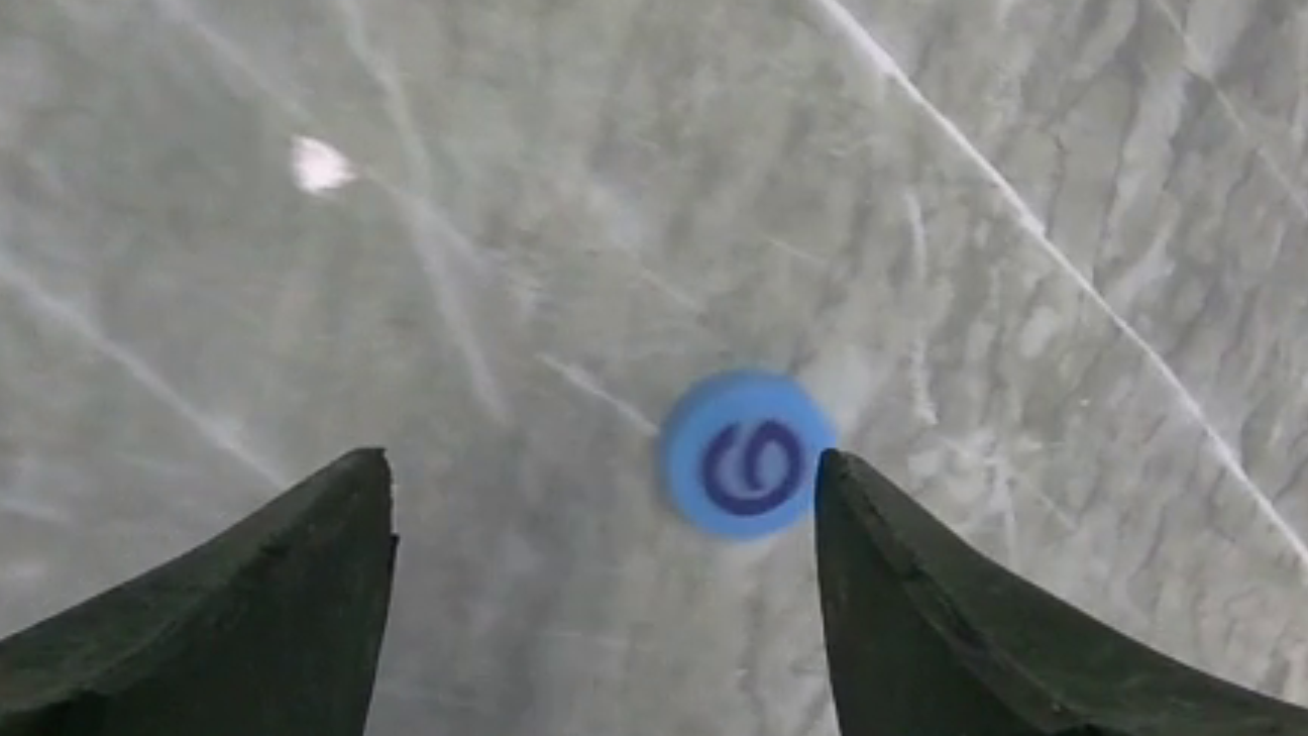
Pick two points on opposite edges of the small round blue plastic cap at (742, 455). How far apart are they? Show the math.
Physical span ≈ 3.2 cm
Edge pixels: (684, 514), (804, 394)
Apparent span = √((804 − 684)² + (514 − 394)²) = 170 px
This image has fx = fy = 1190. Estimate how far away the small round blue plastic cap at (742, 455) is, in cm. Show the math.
Distance from the camera = focal length × physical span / apparent span = 1190 × 3.2 / 170 = 22.4 cm
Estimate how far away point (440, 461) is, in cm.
21.5
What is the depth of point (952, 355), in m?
0.224
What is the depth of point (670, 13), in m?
0.195
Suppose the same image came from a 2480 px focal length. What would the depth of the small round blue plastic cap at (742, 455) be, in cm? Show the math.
Distance from the camera = focal length × physical span / apparent span = 2480 × 3.2 / 170 = 46.7 cm
